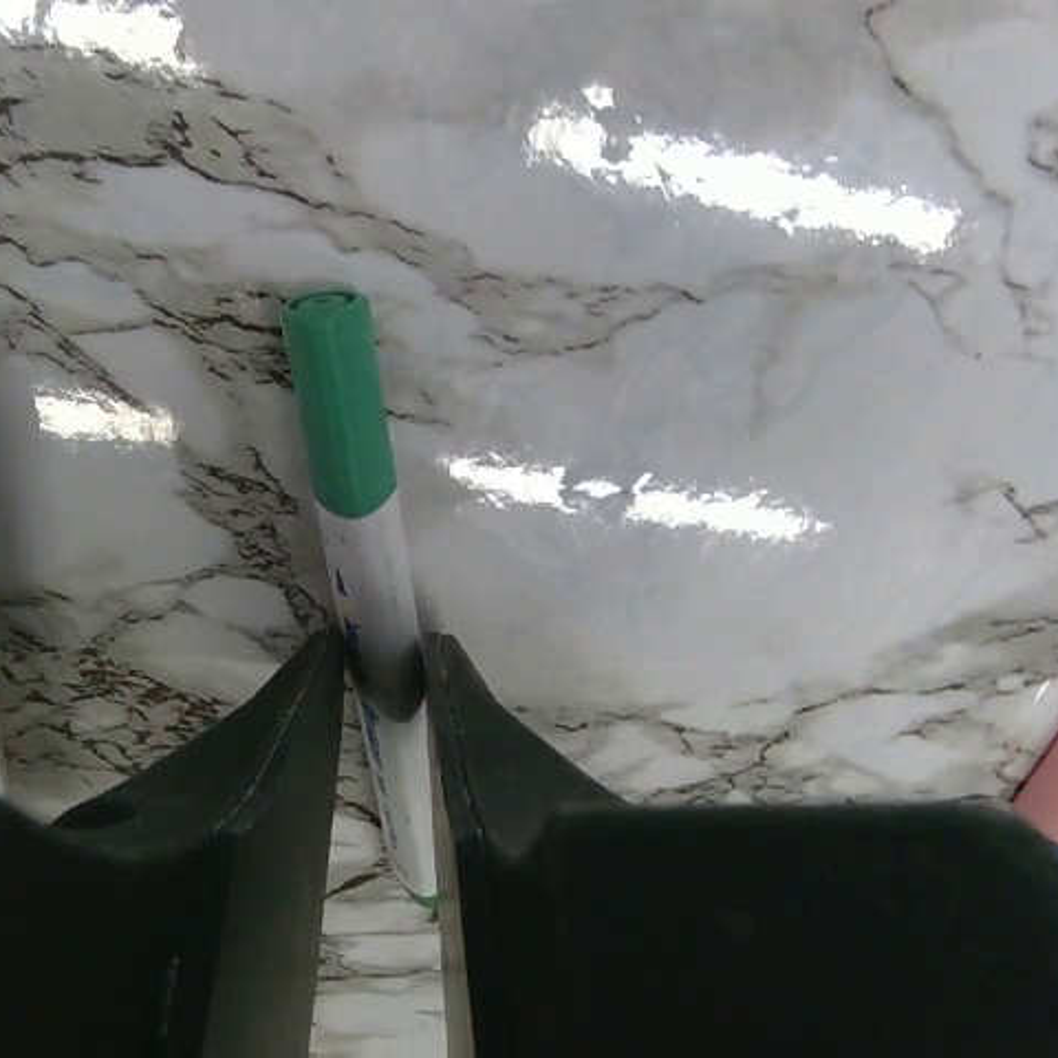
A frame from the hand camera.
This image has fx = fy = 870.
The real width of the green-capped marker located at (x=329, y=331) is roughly 12mm.
